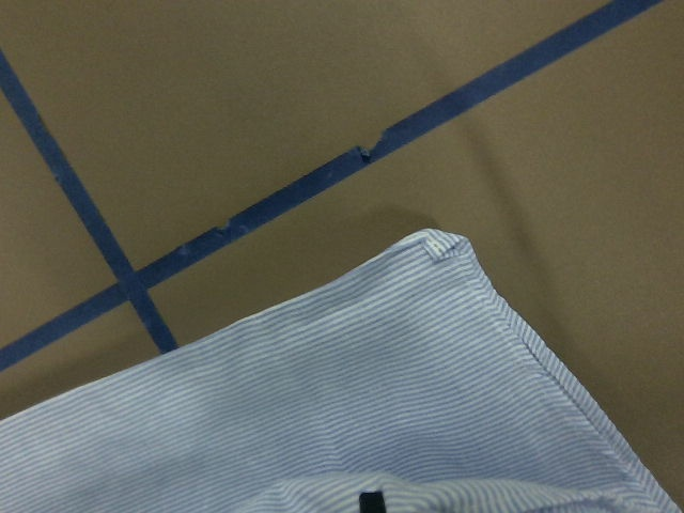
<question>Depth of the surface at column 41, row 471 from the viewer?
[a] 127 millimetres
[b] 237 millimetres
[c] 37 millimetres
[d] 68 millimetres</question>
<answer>[b]</answer>
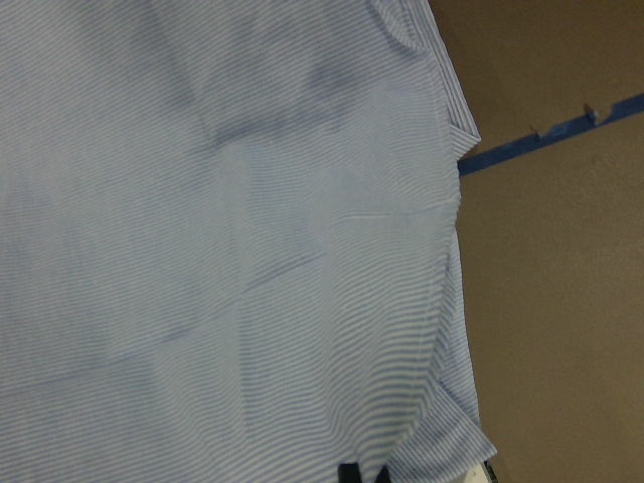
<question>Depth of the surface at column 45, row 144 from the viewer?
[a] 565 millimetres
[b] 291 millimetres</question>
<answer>[b]</answer>
